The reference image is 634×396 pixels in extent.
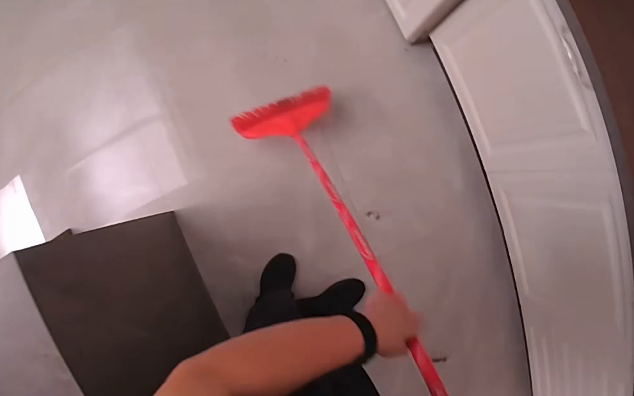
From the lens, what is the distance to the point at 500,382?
4.853 ft

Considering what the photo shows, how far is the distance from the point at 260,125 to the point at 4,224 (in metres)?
1.142

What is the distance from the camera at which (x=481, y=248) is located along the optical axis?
1.416m

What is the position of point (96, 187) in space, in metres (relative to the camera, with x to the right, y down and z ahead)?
(-0.806, -0.061, 1.292)

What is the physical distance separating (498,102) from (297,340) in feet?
3.267

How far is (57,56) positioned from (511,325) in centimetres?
206.7

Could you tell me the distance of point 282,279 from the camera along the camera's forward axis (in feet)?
4.336

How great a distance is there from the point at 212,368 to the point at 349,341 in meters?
0.169

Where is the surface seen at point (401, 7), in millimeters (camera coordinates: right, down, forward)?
(307, -691, 1275)

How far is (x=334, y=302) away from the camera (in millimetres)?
1362

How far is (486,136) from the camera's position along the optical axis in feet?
3.990

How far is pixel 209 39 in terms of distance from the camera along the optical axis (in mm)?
1291

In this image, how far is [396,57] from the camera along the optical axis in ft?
4.549

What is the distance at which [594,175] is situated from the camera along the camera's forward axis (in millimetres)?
776

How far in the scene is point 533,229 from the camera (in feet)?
3.696

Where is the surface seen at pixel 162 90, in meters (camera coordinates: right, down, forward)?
(-0.536, -0.399, 1.293)

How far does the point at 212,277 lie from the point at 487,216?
3.331 feet
